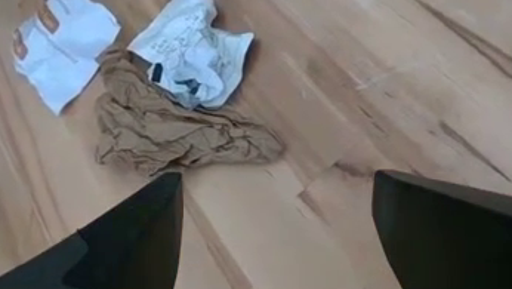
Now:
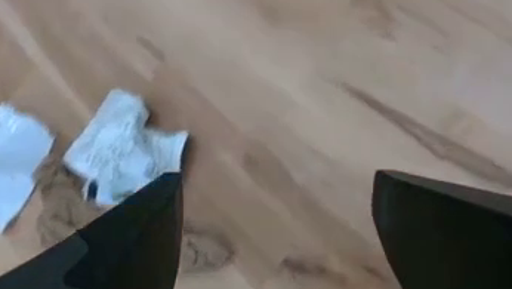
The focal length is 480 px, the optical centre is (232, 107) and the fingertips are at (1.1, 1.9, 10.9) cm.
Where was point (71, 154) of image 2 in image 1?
[137, 43]
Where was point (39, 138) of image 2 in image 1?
[105, 26]
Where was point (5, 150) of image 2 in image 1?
[70, 35]
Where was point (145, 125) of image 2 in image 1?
[212, 22]
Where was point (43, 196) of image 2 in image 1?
[105, 79]
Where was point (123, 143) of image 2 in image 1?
[190, 35]
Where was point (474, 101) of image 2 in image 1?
out of view
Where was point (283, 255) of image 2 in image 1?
[335, 158]
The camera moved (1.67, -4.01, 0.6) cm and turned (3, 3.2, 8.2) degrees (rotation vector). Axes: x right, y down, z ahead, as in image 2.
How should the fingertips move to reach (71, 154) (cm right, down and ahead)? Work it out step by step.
Same point in image 1: (137, 43)
Lens distortion: small
Corrected for the turn = (137, 43) rotated by (-3, -3.2, -8.2) degrees = (103, 84)
Parallax in y = 84 - 154 = -70 px
Pixels from centre = 84 - 107 = -23 px
Depth = (focal length · move down - pixels from centre · move ahead) / parallax = (480 · (-4.01) - (-23) · 0.6) / (-70) = (-1924.8 - (-13.8)) / (-70) = -1911 / (-70) = 27.3 cm
Right of the camera = (x - centre x) · depth / focal length = (71 - 232) · 27.3 / 480 = -9.2 cm
Down from the camera = (y - centre y) · depth / focal length = (154 - 107) · 27.3 / 480 = 2.7 cm
From the fingertips = (right, down, depth) - fingertips = (-9.2, 2.7, 27.3) - (1.1, 1.9, 10.9) = (-10.3, 0.8, 16.4) cm
Between the fingers? no
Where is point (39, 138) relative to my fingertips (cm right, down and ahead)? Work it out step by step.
Same point in image 1: (105, 26)
Lens distortion: small
Corrected for the turn = (105, 26) rotated by (-3, -3.2, -8.2) degrees = (68, 71)
Parallax in y = 71 - 138 = -67 px
Pixels from centre = 71 - 107 = -36 px
Depth = (focal length · move down - pixels from centre · move ahead) / parallax = (480 · (-4.01) - (-36) · 0.6) / (-67) = (-1924.8 - (-21.6)) / (-67) = -1903.2 / (-67) = 28.4 cm
Right of the camera = (x - centre x) · depth / focal length = (39 - 232) · 28.4 / 480 = -11.4 cm
Down from the camera = (y - centre y) · depth / focal length = (138 - 107) · 28.4 / 480 = 1.8 cm
From the fingertips = (right, down, depth) - fingertips = (-11.4, 1.8, 28.4) - (1.1, 1.9, 10.9) = (-12.5, -0.1, 17.5) cm
Between the fingers? no
